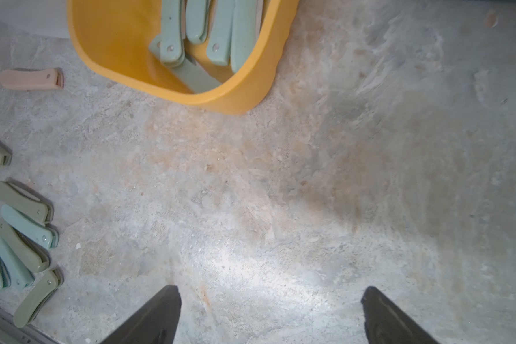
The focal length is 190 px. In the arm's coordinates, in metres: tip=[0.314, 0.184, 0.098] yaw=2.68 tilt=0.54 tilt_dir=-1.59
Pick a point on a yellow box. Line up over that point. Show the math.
Yellow box: at (114, 28)
Spot straight below the gripper: (293, 243)
Gap right in the image ≈ -0.153 m
Gap up in the image ≈ 0.179 m
Image right, in the arm's axes = (cos(yaw), sin(yaw)) = (cos(2.68), sin(2.68)) = (-0.895, 0.445)
Image up, in the arm's axes = (-sin(yaw), cos(yaw)) = (-0.445, -0.895)
Move = gap right × image right + gap up × image up = -0.153 × (-0.895, 0.445) + 0.179 × (-0.445, -0.895) = (0.057, -0.228) m
Target = tip + move = (0.314, 0.184) + (0.057, -0.228) = (0.371, -0.044) m
Distance to move = √(0.057² + (-0.228)²) = 0.235 m
Lined up before the move (within 0.02 m)? 0.235 ≥ 0.02, so no
